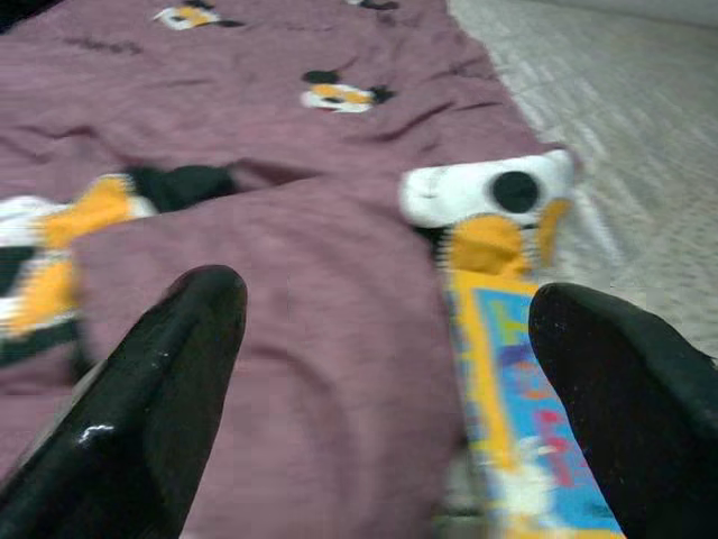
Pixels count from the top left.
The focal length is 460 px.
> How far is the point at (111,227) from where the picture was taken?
27cm, roughly.
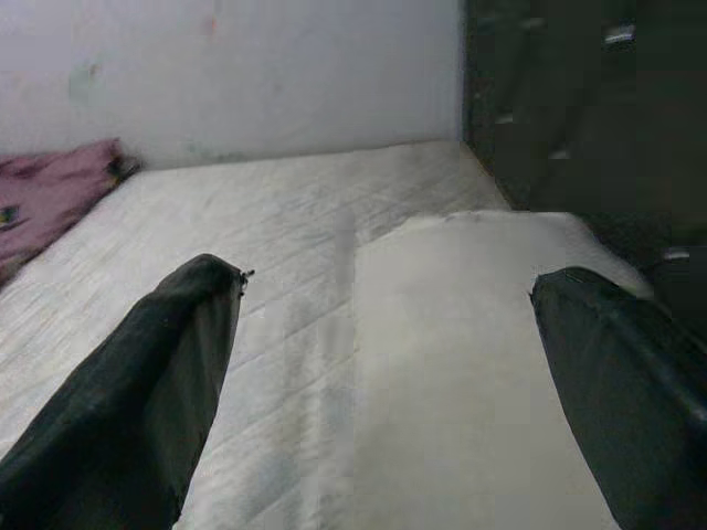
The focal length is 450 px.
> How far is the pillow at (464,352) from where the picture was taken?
38cm, roughly.
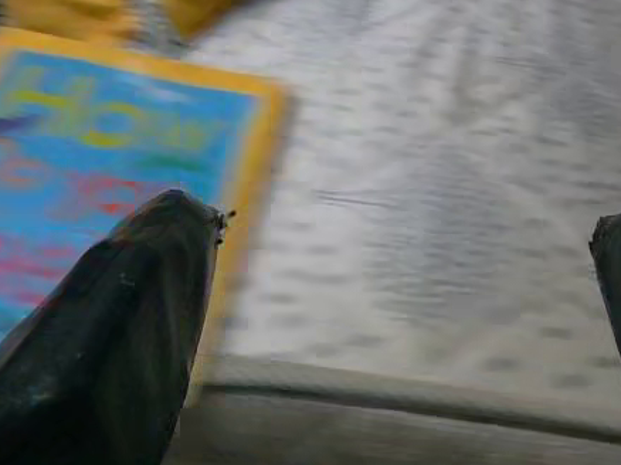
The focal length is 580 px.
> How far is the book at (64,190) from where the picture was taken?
27cm, roughly.
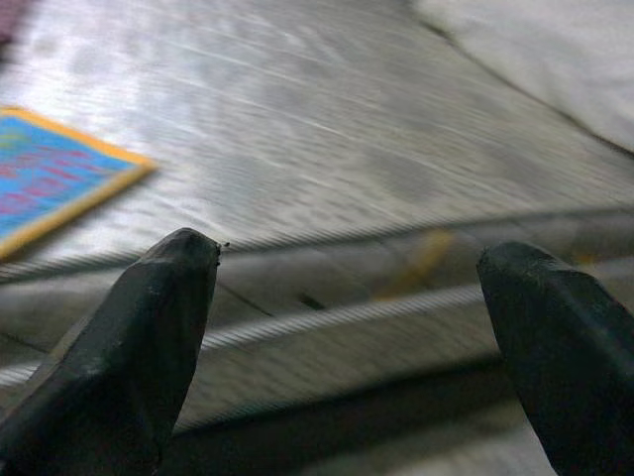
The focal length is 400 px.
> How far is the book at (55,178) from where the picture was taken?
33cm, roughly.
